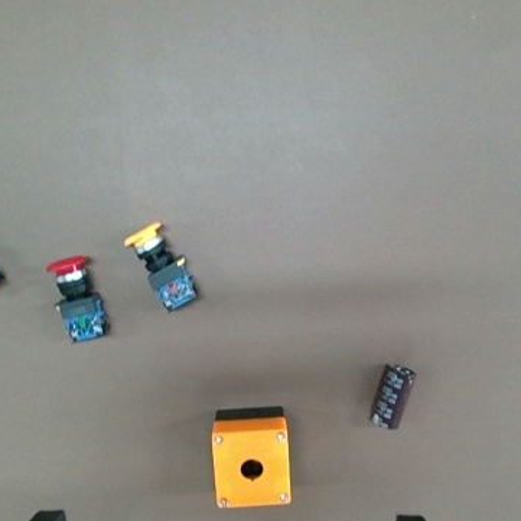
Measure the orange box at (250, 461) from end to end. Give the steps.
True span ≈ 9.4 cm
Endpoints: (248, 409), (253, 506)
Span in the image = √((253 - 248)² + (506 - 409)²) = 97 px
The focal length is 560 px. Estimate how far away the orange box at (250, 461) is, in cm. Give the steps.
Depth = focal length · true span / span in the image = 560 · 9.4 / 97 = 54.3 cm
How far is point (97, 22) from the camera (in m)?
0.497
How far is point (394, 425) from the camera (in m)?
0.568
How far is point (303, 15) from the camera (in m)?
0.502
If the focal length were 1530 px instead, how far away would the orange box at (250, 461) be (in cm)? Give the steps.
Depth = focal length · true span / span in the image = 1530 · 9.4 / 97 = 148.3 cm
